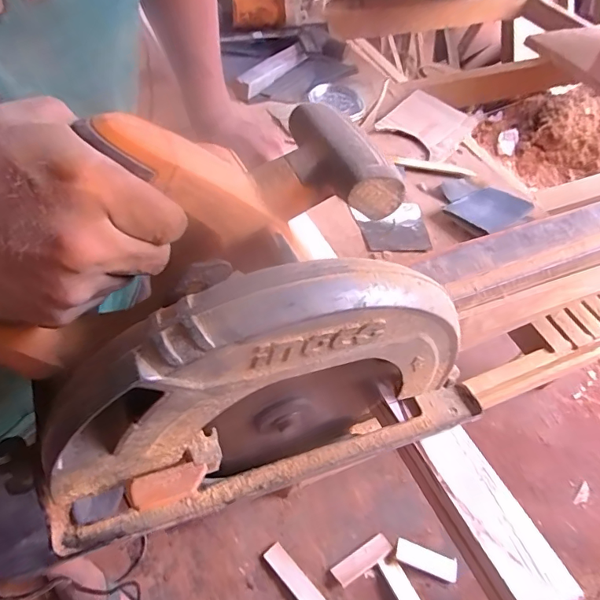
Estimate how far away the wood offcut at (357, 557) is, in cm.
104.5
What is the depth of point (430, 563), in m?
1.043
